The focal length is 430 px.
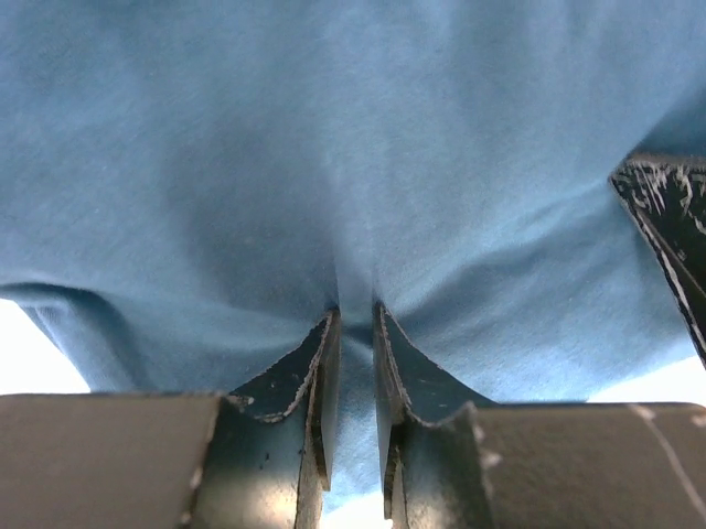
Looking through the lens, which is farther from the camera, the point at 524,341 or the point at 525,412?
the point at 524,341

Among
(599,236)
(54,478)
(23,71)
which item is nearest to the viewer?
(54,478)

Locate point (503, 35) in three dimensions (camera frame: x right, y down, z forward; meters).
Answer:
(0.040, -0.063, 0.118)

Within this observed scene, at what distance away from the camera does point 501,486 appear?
0.03 m

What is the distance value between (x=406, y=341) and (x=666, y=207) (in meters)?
0.10

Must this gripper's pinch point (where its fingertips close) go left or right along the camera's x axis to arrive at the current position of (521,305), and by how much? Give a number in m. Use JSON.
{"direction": "right", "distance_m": 0.060}

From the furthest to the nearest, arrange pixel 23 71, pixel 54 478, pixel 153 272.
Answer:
pixel 153 272
pixel 23 71
pixel 54 478

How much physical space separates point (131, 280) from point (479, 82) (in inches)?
4.42

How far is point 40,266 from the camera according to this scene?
11.5 cm

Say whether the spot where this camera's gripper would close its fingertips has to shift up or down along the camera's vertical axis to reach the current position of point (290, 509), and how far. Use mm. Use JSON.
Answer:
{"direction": "down", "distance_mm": 18}

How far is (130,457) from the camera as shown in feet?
0.10

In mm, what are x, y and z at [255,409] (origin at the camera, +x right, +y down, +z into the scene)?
(-17, 23, 69)

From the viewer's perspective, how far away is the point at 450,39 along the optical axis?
0.377 feet

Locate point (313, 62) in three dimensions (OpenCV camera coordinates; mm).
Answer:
(-12, -52, 109)

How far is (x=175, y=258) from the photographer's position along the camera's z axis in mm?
119

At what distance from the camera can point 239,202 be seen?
11.8 cm

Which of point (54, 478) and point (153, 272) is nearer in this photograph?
point (54, 478)

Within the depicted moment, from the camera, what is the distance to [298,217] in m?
0.12

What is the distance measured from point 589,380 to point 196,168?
16.1cm

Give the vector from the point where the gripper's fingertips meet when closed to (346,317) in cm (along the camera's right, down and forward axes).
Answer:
(-0.2, -0.2, -1.0)

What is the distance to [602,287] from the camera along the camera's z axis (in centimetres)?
16.1

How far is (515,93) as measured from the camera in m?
0.13

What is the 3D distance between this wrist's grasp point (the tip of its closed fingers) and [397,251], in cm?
3.1

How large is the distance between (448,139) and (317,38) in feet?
0.15

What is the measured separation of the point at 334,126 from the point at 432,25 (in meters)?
0.04

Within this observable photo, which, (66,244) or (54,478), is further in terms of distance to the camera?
(66,244)
